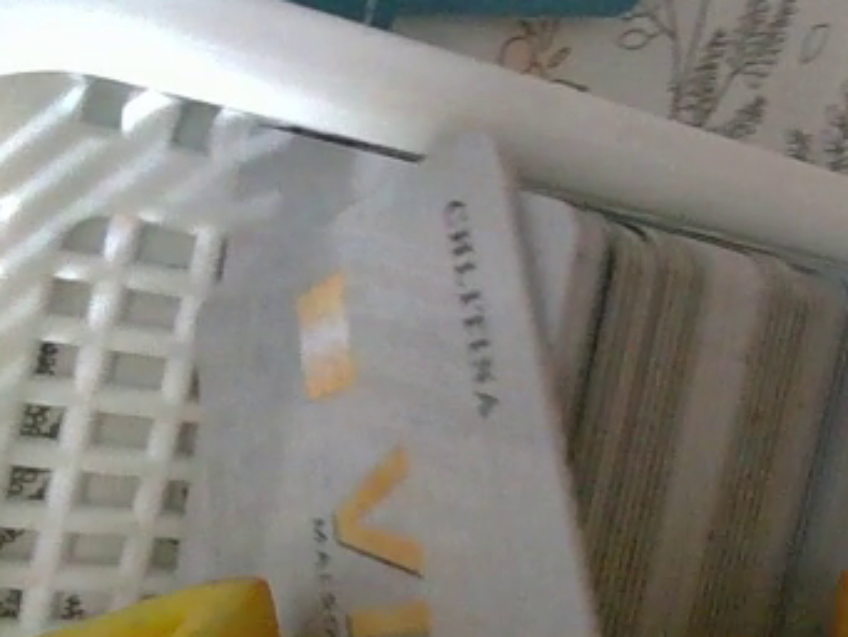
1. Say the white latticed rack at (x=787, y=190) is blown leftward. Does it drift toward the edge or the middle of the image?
the middle
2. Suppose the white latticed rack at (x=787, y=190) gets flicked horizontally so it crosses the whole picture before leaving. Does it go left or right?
left
